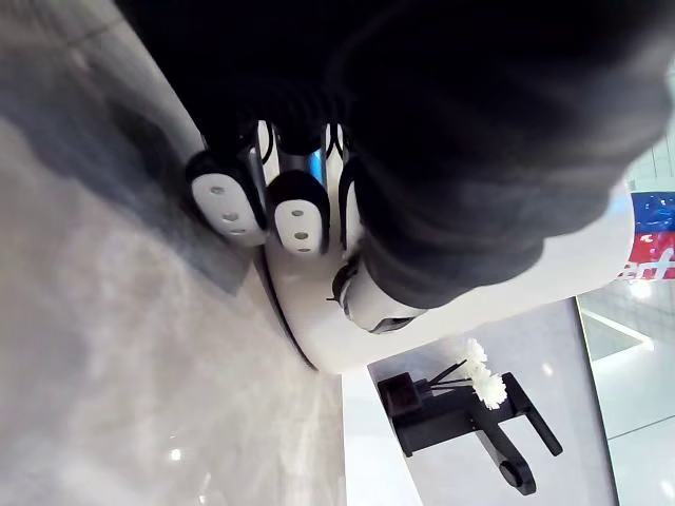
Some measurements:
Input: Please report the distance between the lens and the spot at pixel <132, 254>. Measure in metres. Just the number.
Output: 0.08
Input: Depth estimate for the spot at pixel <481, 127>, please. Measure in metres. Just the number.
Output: 0.05
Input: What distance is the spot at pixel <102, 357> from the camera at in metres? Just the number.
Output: 0.06
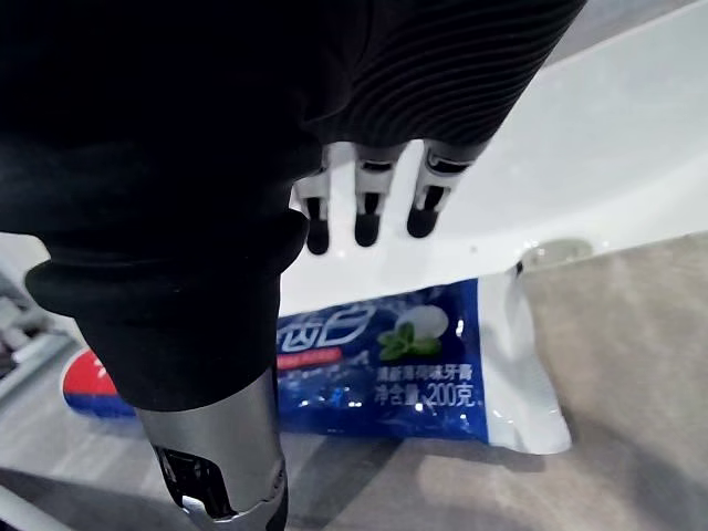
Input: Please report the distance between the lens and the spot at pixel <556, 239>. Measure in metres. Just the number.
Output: 0.31
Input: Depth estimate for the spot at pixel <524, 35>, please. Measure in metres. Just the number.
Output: 0.06
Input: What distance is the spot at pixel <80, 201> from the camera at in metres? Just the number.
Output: 0.04
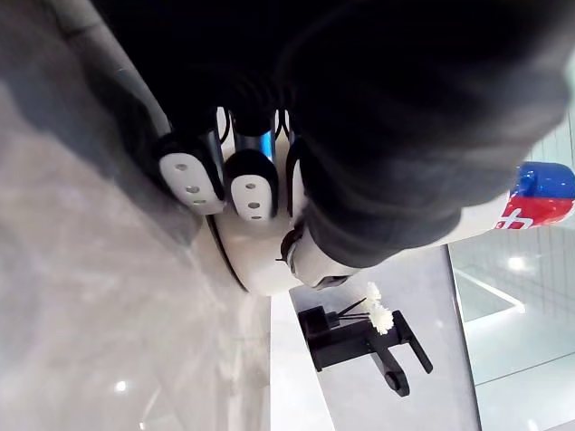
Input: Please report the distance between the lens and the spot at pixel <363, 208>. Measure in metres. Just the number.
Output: 0.06
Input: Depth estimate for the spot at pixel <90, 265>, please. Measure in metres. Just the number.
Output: 0.07
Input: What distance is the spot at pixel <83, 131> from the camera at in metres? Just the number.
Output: 0.07
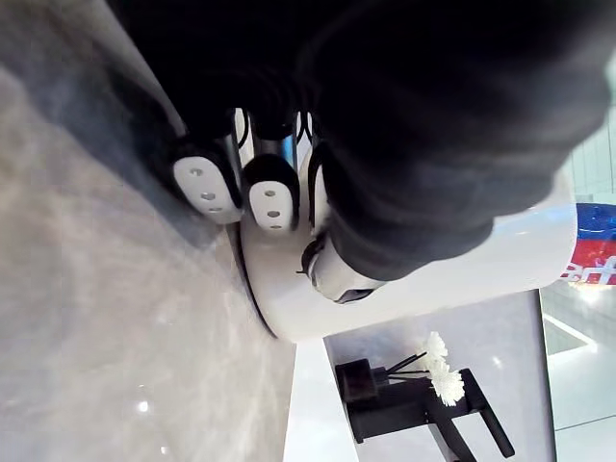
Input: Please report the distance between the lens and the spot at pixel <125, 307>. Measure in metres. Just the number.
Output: 0.07
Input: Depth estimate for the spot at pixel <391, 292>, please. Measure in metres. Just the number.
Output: 0.14
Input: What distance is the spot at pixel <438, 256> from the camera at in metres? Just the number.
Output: 0.07
